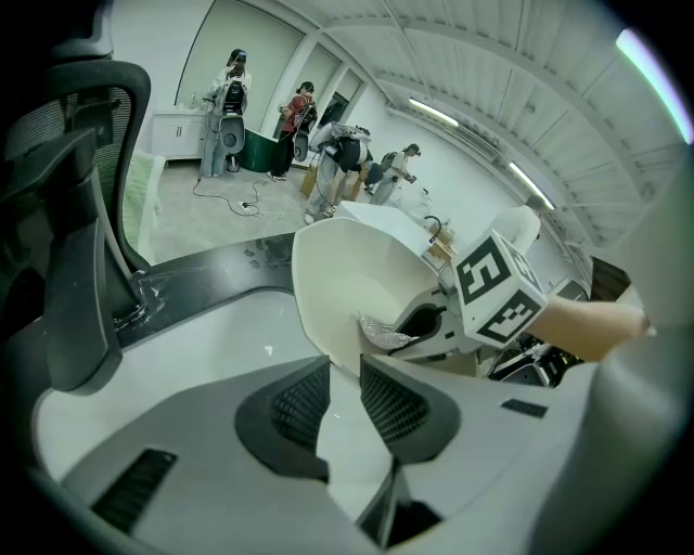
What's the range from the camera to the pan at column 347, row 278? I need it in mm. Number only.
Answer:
296
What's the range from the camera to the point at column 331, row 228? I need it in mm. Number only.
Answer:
251
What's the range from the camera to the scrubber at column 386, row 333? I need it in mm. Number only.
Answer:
200
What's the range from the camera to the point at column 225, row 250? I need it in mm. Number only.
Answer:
227
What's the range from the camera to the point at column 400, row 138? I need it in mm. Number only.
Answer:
3564
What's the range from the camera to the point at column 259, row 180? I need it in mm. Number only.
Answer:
2036
